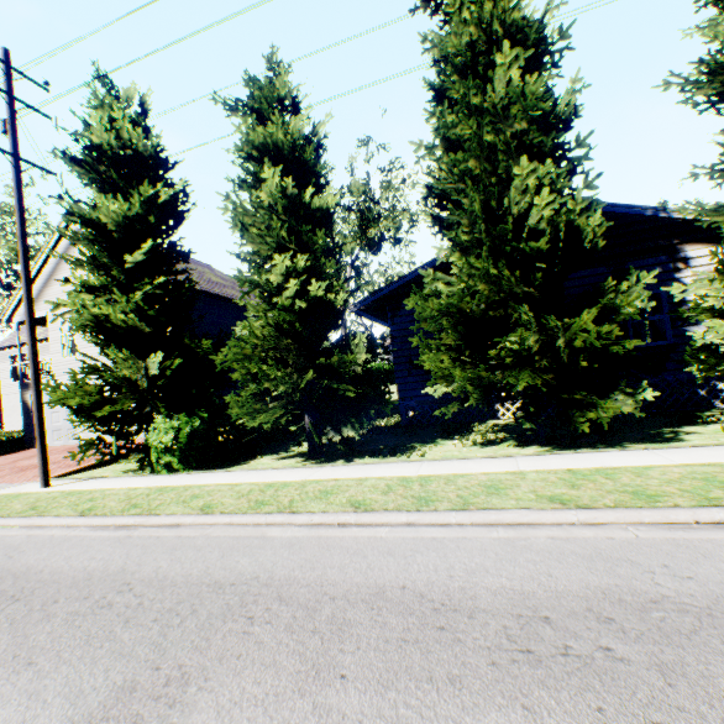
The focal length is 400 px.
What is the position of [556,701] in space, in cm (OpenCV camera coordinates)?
(107, 186, 213)

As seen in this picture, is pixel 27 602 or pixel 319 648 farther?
pixel 27 602

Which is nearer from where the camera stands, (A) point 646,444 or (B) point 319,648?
(B) point 319,648

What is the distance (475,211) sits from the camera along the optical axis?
8.07 meters

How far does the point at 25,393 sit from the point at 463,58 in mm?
24640

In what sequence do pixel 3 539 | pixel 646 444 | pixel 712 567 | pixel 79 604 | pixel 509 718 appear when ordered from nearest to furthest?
1. pixel 509 718
2. pixel 712 567
3. pixel 79 604
4. pixel 3 539
5. pixel 646 444

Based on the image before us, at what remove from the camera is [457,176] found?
9.43 m

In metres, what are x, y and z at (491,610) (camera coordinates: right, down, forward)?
(1.00, 1.93, 3.02)

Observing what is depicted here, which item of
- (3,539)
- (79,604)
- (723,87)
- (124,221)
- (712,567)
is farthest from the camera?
(124,221)

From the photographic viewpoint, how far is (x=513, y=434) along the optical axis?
34.9ft

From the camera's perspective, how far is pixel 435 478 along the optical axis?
6.69 meters

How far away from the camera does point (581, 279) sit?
39.6 ft

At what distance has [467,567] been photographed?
12.3 ft

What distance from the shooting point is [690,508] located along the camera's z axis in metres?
4.27

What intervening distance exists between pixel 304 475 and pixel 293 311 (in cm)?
392

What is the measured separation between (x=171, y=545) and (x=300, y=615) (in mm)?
2917

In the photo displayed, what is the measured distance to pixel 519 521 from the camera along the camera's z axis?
4646 mm

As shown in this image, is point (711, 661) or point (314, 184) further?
point (314, 184)

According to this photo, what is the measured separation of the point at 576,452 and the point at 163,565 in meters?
7.00

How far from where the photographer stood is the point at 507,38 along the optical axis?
8432mm

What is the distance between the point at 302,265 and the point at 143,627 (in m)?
7.96

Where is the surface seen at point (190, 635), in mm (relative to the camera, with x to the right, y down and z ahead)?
(-1379, 2208, 3119)

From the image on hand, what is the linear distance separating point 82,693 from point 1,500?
9376 millimetres
